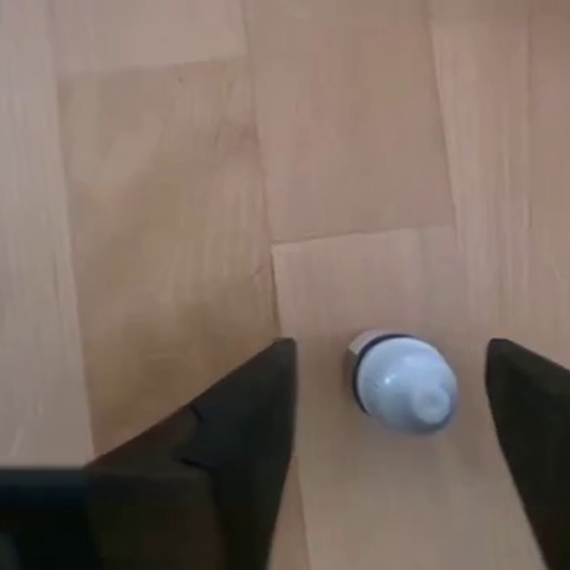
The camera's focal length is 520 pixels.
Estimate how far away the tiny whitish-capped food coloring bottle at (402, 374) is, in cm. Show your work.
Actual span ≈ 1.8 cm
Edge pixels: (402, 334), (402, 431)
Span in pixels = 431 - 334 = 97 px
Depth = focal length * actual span / span in pixels = 520 * 1.8 / 97 = 9.6 cm
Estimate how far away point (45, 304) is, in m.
0.125
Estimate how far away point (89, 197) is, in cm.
12.7
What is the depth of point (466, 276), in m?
0.134
